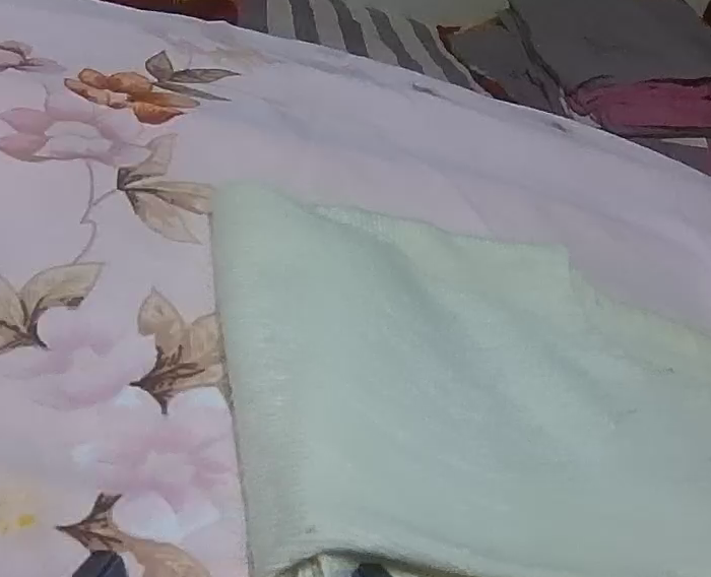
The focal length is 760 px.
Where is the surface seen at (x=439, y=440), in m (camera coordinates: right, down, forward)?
(0.023, 0.041, 0.202)

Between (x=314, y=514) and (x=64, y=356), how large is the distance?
0.08m

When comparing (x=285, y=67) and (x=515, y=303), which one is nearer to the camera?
(x=515, y=303)

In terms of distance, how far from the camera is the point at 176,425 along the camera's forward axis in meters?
0.18

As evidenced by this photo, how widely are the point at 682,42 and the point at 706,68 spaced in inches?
4.24

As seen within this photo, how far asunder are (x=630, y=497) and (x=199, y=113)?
0.749ft

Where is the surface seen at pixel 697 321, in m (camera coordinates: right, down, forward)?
(0.161, 0.011, 0.330)

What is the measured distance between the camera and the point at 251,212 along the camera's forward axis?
26.5 cm

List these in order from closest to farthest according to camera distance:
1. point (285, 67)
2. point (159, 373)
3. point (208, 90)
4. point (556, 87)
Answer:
point (159, 373)
point (208, 90)
point (285, 67)
point (556, 87)

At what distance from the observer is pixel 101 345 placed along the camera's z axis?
192 mm

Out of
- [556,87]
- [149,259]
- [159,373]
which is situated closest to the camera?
[159,373]

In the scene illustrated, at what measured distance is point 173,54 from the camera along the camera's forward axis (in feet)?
1.20

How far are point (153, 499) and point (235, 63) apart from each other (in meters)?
0.28

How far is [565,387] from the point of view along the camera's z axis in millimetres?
245

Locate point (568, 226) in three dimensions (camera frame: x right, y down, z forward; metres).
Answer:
(0.103, -0.032, 0.357)

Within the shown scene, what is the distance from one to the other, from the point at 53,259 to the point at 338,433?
0.10 m

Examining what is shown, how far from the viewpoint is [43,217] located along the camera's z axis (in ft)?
0.75

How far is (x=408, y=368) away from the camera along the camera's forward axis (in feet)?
0.73

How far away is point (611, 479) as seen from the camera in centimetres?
21.5

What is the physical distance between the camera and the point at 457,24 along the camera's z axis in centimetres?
184.9

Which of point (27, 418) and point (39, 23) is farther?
point (39, 23)

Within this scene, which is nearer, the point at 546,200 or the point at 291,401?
the point at 291,401

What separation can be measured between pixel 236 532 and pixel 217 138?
0.616 ft
